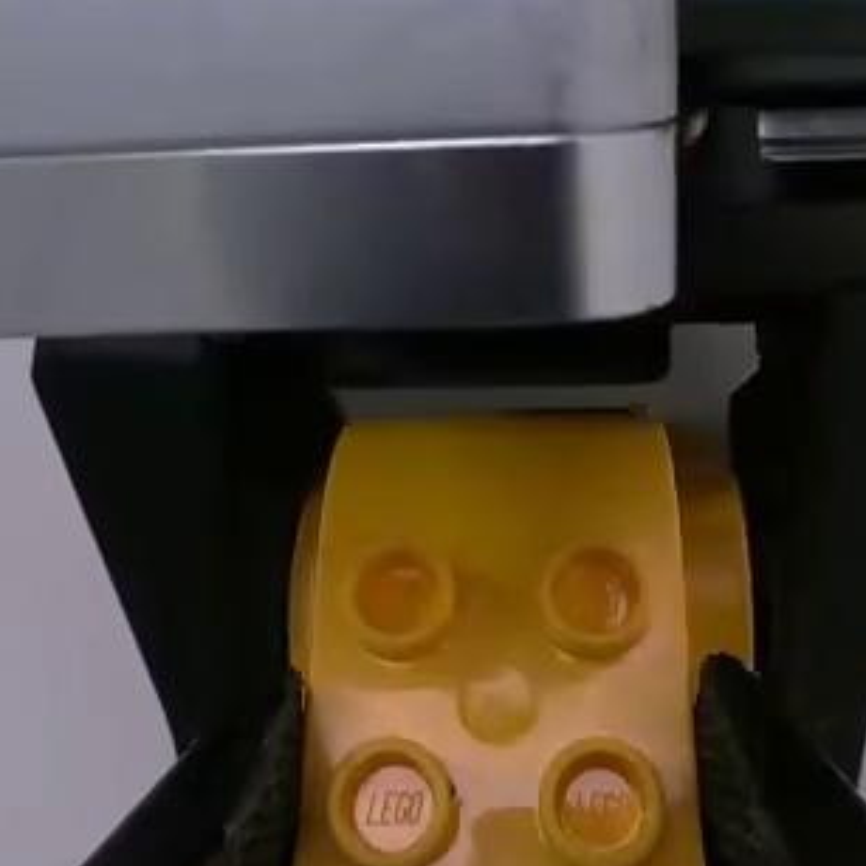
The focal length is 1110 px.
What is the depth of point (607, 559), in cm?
9.3
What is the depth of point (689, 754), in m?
0.087
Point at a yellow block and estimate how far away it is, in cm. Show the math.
Pixel: (514, 593)
Endpoints: (308, 700), (689, 700)
Size in the image = 689 − 308 = 381 px
Real size ≈ 3.1 cm
Depth = focal length × real size / size in the image = 1110 × 3.1 / 381 = 9.0 cm
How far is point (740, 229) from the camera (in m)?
0.105
